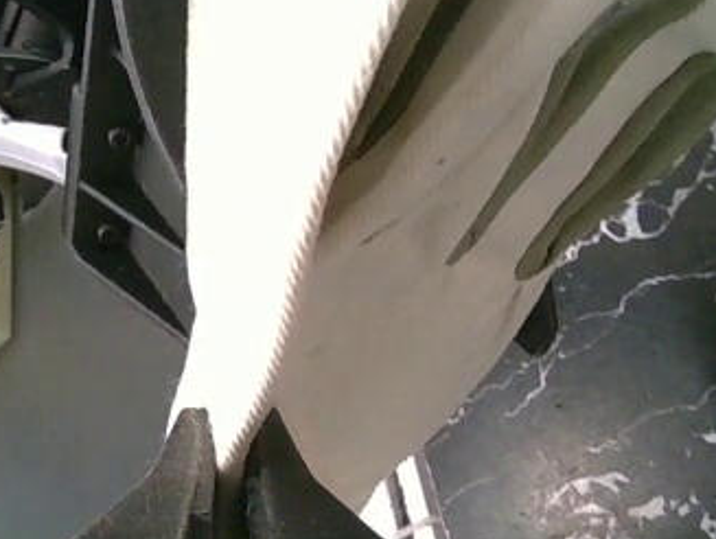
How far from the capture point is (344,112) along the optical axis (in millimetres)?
104

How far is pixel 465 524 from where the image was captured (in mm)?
383

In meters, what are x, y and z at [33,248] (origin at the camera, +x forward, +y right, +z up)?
(0.768, -0.300, 0.020)

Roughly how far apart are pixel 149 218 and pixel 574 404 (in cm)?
22.0

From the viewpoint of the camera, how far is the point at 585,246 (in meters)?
0.401

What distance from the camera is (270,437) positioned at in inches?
4.77

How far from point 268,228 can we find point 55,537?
0.533 metres

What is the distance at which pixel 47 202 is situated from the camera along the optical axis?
2.589 ft

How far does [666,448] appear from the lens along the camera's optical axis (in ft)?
1.125

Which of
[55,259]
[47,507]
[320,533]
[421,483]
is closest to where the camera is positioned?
[320,533]

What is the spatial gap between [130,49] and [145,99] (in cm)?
1.2

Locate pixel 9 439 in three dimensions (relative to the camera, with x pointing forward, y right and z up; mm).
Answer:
(669, -285, -139)

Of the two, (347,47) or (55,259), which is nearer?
(347,47)

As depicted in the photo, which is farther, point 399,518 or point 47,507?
point 47,507

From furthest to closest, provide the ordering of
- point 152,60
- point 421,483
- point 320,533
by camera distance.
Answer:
point 421,483, point 152,60, point 320,533

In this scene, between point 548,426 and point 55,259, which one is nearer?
point 548,426

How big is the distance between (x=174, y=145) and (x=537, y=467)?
234 millimetres

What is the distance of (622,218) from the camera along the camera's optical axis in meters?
0.394

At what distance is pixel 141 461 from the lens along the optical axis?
545 millimetres

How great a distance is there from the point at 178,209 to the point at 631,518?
22.4 cm

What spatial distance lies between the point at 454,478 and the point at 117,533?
326 mm

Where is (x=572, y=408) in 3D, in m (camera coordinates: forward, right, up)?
(0.373, 0.090, -0.059)

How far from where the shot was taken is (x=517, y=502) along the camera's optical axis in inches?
14.64
